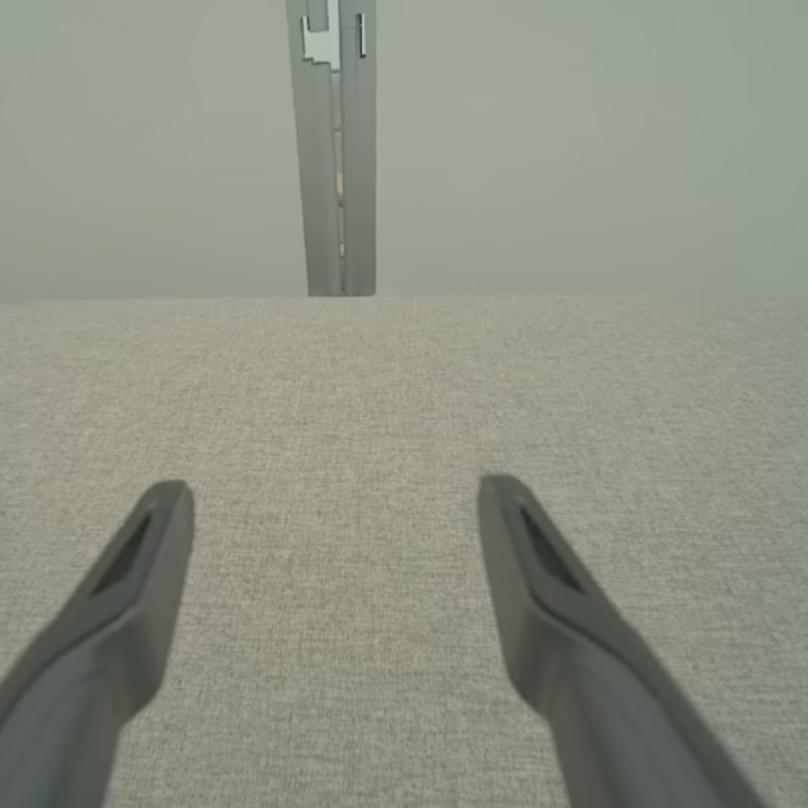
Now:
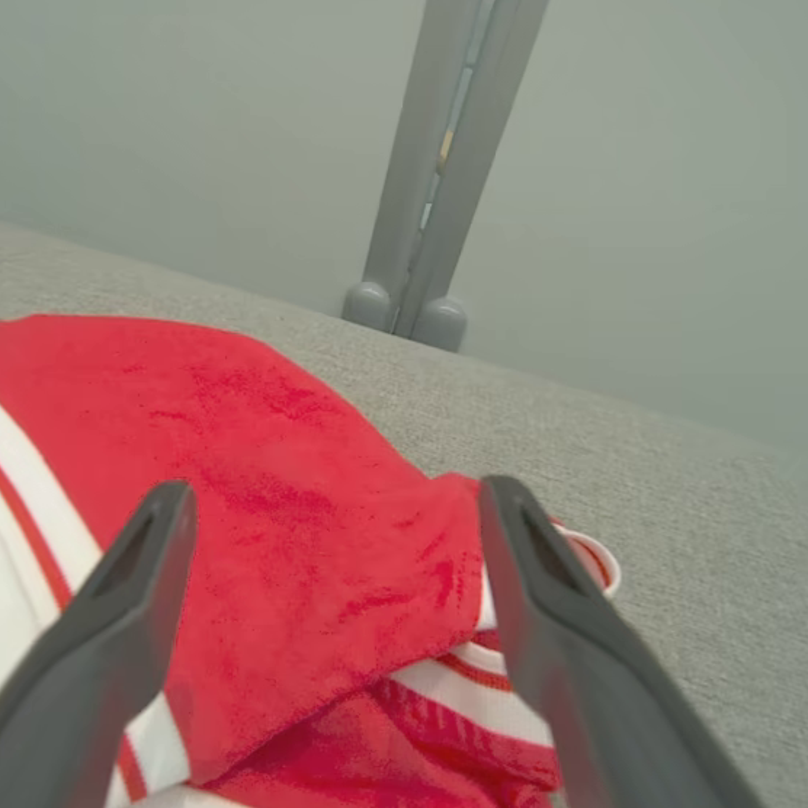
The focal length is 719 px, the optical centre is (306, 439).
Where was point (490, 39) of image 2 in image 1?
[345, 101]
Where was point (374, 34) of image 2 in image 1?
[263, 120]
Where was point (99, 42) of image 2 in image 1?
[69, 181]
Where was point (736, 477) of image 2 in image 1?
[557, 309]
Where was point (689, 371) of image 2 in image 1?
[577, 298]
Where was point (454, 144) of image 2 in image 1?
[344, 180]
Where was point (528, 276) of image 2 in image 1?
[430, 262]
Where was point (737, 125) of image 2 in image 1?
[537, 108]
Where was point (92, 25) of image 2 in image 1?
[62, 170]
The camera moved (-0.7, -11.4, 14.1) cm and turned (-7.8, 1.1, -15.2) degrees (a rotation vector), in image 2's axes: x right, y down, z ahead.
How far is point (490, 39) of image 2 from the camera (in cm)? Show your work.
Match in image 1: (345, 101)
Lens distortion: small
With the camera's turn undone = (345, 101) rotated by (7.8, -1.1, 15.2) degrees = (441, -3)
Parallax in x = 441 - 490 = -49 px
Pixels from centre = 441 - 306 = 135 px
Depth = (focal length * move right - pixels from centre * move ahead) / parallax = (719 * (-0.7) - 135 * 14.1) / (-49) = (-503.3 - 1903.5) / (-49) = -2406.8 / (-49) = 49.1 cm
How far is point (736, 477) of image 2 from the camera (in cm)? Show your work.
Match in image 1: (557, 309)
Lens distortion: small
With the camera's turn undone = (557, 309) rotated by (7.8, -1.1, 15.2) degrees = (587, 279)
Parallax in y = 279 - 477 = -198 px
Pixels from centre = 279 - 439 = -160 px
Depth = (focal length * move down - pixels from centre * move ahead) / parallax = (719 * (-11.4) - (-160) * 14.1) / (-198) = (-8196.6 - (-2256)) / (-198) = -5940.6 / (-198) = 30.0 cm
